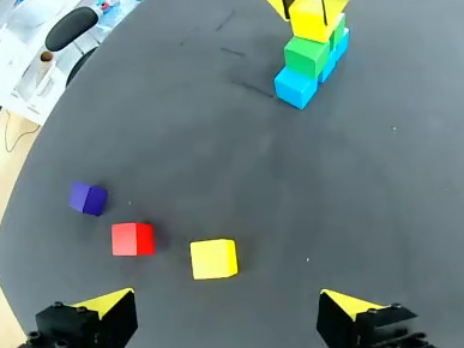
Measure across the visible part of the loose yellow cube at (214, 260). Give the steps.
Physical size ≈ 3.0 cm
Edges: (212, 240), (216, 278)
Size in pixels = sqrt((216 - 212)^2 + (278 - 240)^2) = 38 px
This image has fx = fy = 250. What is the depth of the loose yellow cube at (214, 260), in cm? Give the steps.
Depth = focal length * physical size / size in pixels = 250 * 3.0 / 38 = 19.7 cm
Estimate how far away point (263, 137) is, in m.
0.230
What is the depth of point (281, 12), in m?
0.157
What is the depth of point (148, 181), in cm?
25.7
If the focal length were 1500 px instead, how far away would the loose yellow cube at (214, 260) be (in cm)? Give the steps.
Depth = focal length * physical size / size in pixels = 1500 * 3.0 / 38 = 118.4 cm
